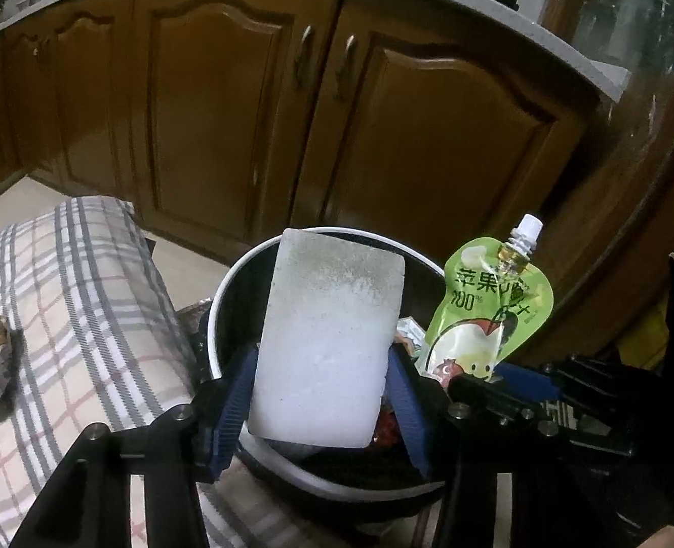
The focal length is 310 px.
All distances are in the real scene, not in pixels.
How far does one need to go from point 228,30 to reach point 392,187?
0.387m

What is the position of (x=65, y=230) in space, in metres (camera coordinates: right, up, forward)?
(-0.225, 0.036, 0.191)

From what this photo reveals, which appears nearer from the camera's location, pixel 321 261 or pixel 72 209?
pixel 321 261

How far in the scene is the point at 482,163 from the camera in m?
0.432

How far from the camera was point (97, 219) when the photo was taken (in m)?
0.227

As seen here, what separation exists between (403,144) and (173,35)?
46.4 cm

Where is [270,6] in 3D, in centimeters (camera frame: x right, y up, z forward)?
(-9.7, 41.2, 35.3)

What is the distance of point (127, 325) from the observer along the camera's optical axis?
0.164m

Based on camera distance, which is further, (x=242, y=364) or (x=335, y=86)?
(x=335, y=86)

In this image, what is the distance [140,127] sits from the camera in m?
0.554

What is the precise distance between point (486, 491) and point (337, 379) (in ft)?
0.246

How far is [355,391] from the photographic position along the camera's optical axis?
0.385 feet

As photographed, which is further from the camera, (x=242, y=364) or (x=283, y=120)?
(x=283, y=120)

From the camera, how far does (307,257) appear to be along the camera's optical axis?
0.410 feet

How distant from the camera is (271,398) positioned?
112 mm

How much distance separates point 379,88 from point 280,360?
1.434 ft

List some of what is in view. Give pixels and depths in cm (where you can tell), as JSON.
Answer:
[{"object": "round black bin", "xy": [234, 290]}, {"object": "pouch", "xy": [488, 315]}, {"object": "white sponge block", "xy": [327, 336], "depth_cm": 12.0}, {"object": "plaid-covered worktop", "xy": [78, 309], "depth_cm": 15.1}]

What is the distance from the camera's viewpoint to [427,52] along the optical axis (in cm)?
35.8
